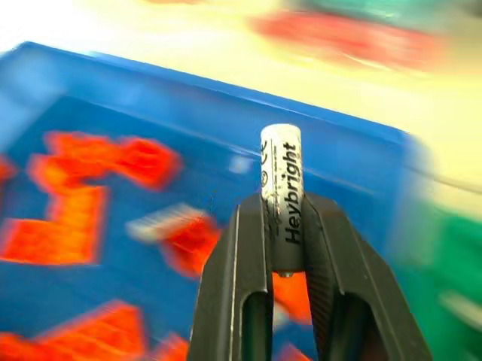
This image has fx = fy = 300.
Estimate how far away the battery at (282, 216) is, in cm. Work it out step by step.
Actual size ≈ 4.6 cm
Opposite edges: (282, 124), (282, 274)
Apparent size = 274 − 124 = 150 px
Distance from the camera = focal length × actual size ÷ apparent size = 300 × 4.6 ÷ 150 = 9.2 cm
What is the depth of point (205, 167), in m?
0.223
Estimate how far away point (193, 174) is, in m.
0.221
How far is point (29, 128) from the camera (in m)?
0.255
